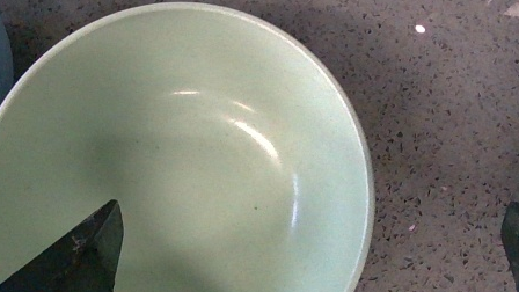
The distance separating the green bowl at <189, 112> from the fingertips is 11.6 centimeters.
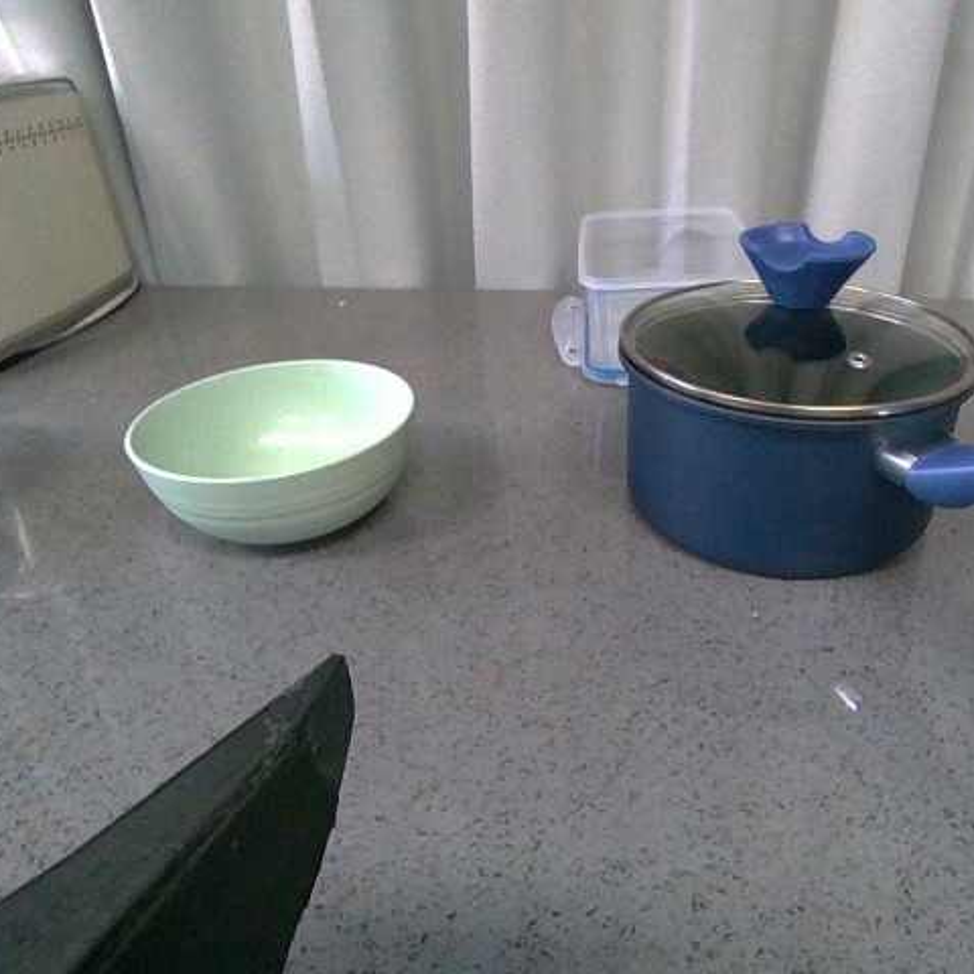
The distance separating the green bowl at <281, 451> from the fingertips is 40.2 centimeters.
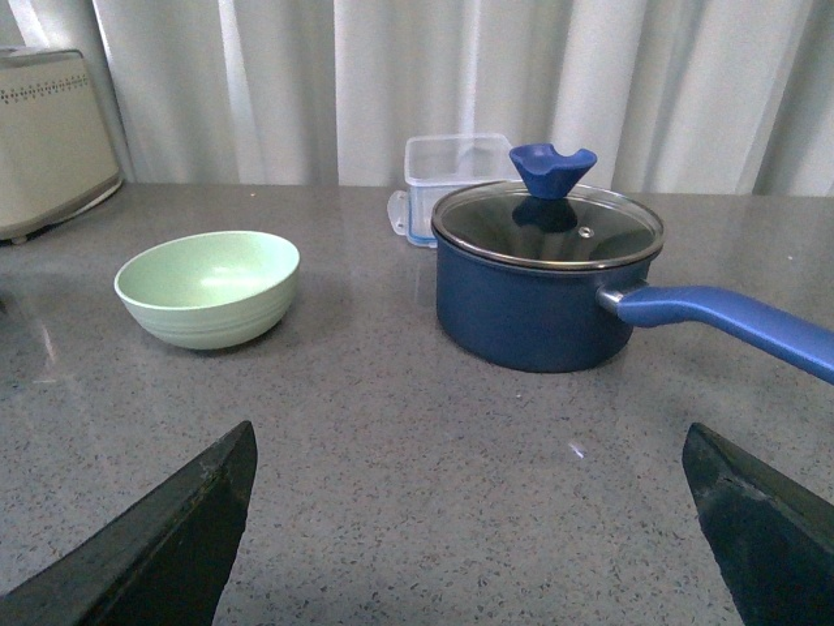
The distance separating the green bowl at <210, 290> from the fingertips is 40.1 centimeters.
